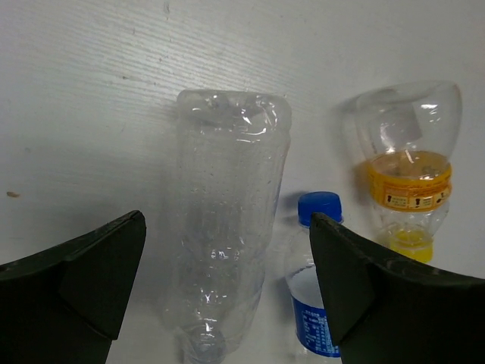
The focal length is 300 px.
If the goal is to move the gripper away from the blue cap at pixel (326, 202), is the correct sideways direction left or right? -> Left
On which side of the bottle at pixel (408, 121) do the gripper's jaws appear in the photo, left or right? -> Left
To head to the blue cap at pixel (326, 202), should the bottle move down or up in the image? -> Down
